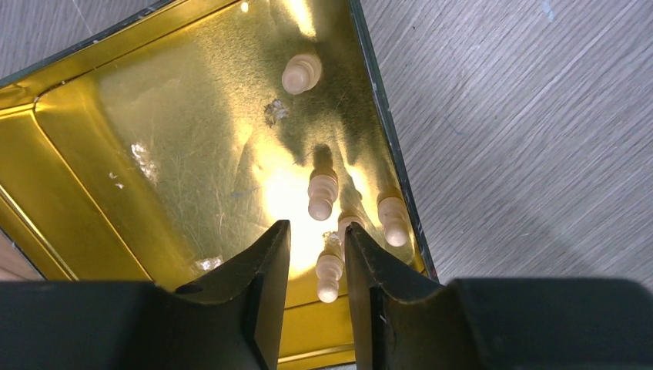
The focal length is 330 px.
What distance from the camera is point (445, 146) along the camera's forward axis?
0.167 metres

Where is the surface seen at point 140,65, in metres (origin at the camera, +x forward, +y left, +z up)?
(0.156, 0.086, 0.058)

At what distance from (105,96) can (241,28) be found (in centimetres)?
7.8

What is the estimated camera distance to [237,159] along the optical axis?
174mm

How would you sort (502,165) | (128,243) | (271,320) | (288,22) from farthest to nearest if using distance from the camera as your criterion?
(128,243), (502,165), (288,22), (271,320)

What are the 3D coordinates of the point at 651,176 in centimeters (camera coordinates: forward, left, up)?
(16.6, -16.5, 0.6)

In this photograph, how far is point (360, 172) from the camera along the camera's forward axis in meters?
0.173

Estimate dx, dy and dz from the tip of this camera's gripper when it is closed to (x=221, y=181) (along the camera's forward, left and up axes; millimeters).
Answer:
(31, 52, 22)

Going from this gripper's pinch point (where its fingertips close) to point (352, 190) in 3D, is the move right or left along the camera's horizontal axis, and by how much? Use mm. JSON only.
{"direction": "right", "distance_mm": 19}

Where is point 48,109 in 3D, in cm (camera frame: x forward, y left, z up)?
(16.7, 13.9, 4.0)

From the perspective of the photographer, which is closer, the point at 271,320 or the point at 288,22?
the point at 271,320

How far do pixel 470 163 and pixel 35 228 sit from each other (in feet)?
0.695

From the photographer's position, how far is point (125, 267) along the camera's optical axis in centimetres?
19.7

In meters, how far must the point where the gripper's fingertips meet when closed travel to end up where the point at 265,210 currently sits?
0.048

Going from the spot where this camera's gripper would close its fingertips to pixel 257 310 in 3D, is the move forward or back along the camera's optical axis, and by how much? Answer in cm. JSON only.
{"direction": "back", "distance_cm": 7.7}

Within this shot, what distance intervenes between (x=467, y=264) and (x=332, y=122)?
117 millimetres

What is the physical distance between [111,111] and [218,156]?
0.057 m

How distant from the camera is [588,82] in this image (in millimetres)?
149

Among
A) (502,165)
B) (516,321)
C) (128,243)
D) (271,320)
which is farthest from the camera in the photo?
(128,243)

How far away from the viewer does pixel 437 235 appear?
0.190 meters

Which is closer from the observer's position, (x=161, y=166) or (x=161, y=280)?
(x=161, y=166)

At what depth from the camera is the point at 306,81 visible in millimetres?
130

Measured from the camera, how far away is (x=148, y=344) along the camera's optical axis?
3.5cm

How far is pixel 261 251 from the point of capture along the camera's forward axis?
0.103 meters

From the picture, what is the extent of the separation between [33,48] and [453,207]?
0.744ft
